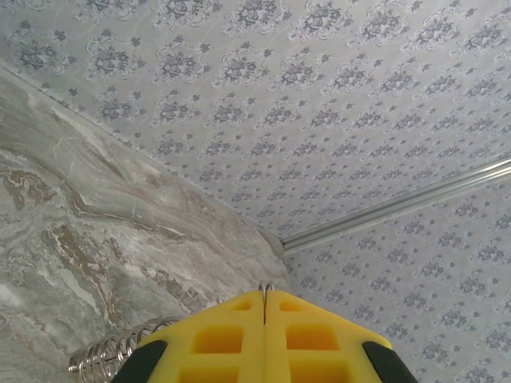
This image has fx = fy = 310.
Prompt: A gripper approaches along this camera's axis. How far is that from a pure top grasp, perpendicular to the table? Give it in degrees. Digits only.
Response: 67

